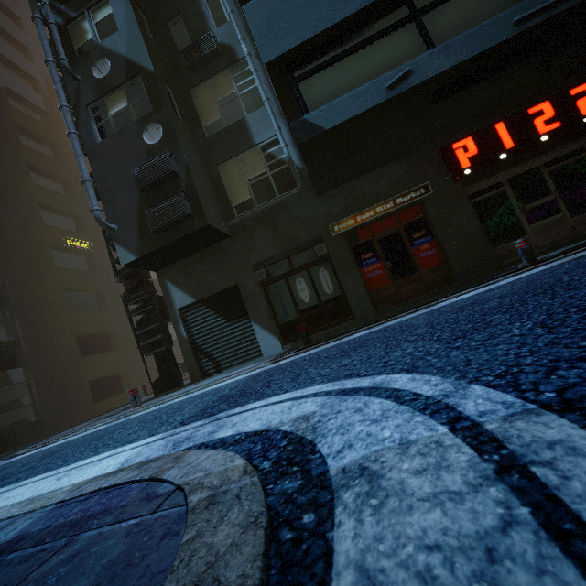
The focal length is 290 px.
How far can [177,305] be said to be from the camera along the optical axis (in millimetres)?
9867

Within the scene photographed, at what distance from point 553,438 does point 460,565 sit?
0.47 m

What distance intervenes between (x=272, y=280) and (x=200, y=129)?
575 centimetres

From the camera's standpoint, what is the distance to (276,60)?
6.34 metres

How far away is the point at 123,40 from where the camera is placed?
8961 millimetres

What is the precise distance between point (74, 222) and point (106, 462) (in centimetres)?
2526

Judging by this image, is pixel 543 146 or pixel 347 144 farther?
pixel 543 146

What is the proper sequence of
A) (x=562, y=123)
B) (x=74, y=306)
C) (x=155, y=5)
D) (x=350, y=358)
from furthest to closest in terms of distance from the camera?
1. (x=74, y=306)
2. (x=155, y=5)
3. (x=562, y=123)
4. (x=350, y=358)

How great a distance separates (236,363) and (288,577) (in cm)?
905

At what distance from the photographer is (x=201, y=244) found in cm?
932

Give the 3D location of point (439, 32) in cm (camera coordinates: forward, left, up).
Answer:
(591, -295, 526)

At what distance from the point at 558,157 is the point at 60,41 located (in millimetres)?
14912

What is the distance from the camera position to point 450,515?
0.67 m

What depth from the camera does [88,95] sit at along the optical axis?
916 centimetres

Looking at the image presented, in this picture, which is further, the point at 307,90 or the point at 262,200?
the point at 262,200

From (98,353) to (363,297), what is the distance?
1838 centimetres

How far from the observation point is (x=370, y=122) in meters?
6.26

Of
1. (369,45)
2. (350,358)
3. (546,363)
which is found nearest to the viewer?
(546,363)

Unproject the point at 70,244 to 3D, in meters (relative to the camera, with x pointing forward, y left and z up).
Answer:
(20.02, 15.23, 3.28)

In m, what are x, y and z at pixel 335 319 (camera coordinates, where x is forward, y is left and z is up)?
(9.09, -1.32, -0.81)

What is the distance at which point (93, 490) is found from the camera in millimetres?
1884

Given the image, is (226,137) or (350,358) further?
(226,137)

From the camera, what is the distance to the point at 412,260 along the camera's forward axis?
27.9 feet
